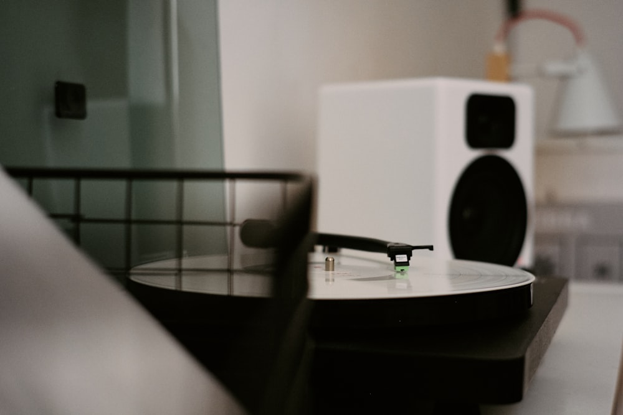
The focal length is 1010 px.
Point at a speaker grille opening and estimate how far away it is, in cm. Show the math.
Position in the image: (488, 213)
Endpoints: (486, 261), (491, 155)
Span in pixels = sqrt((491 - 486)**2 + (261 - 155)**2) = 106 px
Real span ~ 13.5 cm
Distance = focal length * real span / span in pixels = 1010 * 13.5 / 106 = 128.6 cm
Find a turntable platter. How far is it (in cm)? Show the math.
Position in the image: (409, 280)
Endpoints: (310, 279), (532, 277)
Span in pixels = sqrt((532 - 310)**2 + (279 - 277)**2) = 222 px
Real span ~ 15.8 cm
Distance = focal length * real span / span in pixels = 1010 * 15.8 / 222 = 71.9 cm
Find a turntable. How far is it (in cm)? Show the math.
Position in the image: (402, 323)
Endpoints: (131, 276), (545, 348)
Span in pixels = sqrt((545 - 131)**2 + (348 - 276)**2) = 420 px
Real span ~ 26.1 cm
Distance = focal length * real span / span in pixels = 1010 * 26.1 / 420 = 62.8 cm
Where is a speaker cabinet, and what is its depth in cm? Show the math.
Position in the image: (429, 165)
Endpoints: (319, 137), (532, 191)
Span in pixels = sqrt((532 - 319)**2 + (191 - 137)**2) = 220 px
Real span ~ 27.6 cm
Distance = focal length * real span / span in pixels = 1010 * 27.6 / 220 = 126.7 cm
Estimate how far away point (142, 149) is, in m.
0.70
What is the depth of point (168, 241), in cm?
62.7
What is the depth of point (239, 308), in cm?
53.2
